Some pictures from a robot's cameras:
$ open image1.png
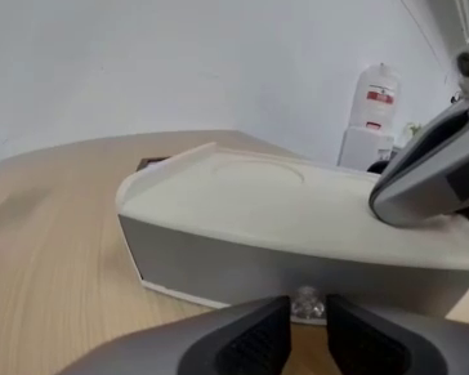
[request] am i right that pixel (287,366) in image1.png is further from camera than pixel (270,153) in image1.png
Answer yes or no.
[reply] No
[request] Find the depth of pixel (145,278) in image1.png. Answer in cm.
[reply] 14.4 centimetres
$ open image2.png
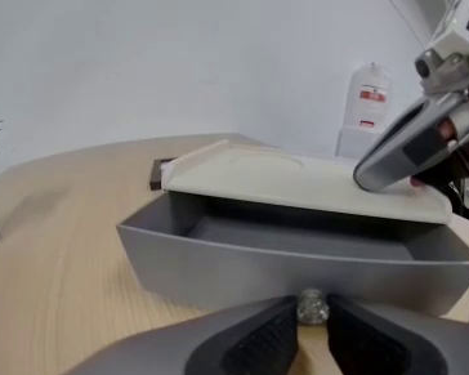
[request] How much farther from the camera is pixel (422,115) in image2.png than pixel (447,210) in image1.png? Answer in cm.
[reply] 3.0 centimetres
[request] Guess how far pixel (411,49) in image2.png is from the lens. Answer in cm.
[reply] 138.4 centimetres
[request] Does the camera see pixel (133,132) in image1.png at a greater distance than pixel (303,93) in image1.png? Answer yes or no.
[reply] No
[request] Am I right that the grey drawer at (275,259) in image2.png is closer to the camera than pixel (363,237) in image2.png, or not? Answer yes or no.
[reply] Yes
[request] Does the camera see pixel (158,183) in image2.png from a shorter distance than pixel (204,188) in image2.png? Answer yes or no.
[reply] No
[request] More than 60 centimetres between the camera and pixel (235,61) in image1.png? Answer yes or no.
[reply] Yes
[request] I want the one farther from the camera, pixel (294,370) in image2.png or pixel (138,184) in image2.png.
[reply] Pixel (138,184) in image2.png
